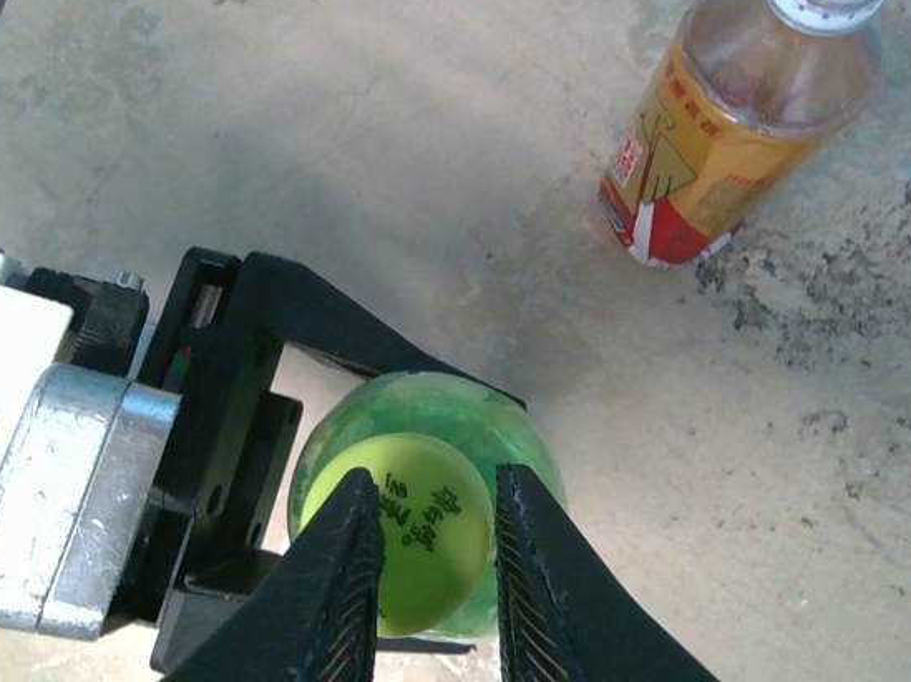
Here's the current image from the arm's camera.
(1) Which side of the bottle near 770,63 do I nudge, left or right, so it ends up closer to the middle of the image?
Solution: Right.
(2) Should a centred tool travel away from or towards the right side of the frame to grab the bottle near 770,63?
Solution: Towards.
